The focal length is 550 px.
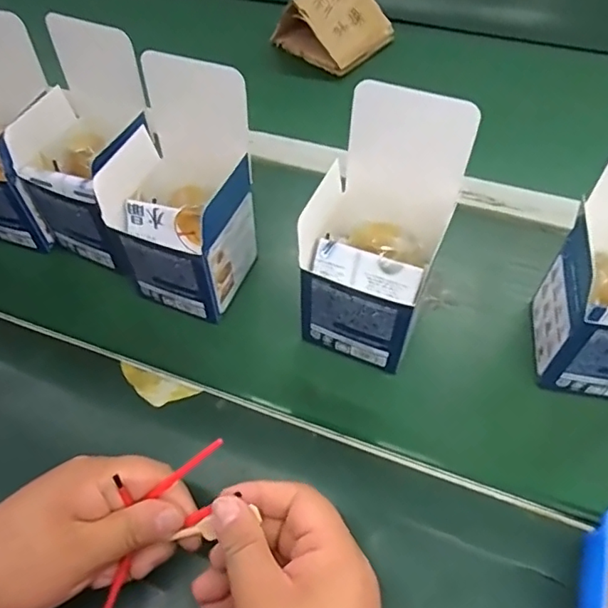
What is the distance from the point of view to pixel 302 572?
0.270m

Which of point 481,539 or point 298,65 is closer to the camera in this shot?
point 481,539

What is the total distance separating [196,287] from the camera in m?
0.425

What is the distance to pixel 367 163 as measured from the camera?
1.295 feet

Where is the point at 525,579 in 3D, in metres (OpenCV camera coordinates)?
(0.135, 0.169, 0.352)

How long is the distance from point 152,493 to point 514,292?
0.334m

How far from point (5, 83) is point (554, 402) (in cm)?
55.2

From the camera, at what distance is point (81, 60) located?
380 millimetres

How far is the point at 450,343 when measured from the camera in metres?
0.454

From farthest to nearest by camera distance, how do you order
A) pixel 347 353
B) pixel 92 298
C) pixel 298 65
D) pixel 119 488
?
pixel 298 65, pixel 92 298, pixel 347 353, pixel 119 488

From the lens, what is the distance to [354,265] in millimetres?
388

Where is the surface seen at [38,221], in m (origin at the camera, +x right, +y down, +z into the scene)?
(-0.236, -0.074, 0.475)

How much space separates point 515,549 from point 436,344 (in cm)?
15.5

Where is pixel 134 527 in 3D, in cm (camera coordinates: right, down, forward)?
(-9.5, 12.4, 30.4)

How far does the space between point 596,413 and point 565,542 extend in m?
0.102

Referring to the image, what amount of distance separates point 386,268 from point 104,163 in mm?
220

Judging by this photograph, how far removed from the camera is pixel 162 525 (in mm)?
309

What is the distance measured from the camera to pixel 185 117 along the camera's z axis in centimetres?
40.3

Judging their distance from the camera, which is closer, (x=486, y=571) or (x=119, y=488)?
(x=119, y=488)

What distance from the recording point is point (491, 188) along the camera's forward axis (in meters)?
0.529

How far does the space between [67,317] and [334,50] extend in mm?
437

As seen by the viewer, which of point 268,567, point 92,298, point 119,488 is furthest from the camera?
point 92,298

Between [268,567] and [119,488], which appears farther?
[119,488]
